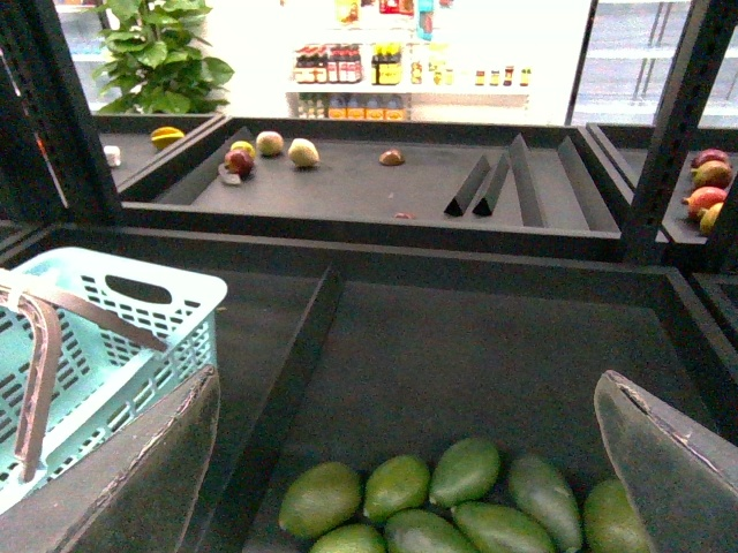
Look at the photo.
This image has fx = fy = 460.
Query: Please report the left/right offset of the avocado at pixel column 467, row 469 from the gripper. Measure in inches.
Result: 3.7 inches to the right
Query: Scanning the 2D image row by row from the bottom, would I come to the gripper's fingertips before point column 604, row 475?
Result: no
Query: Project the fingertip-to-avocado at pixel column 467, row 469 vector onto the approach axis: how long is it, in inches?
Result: 9.4 inches
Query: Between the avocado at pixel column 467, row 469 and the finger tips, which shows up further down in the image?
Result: the avocado at pixel column 467, row 469
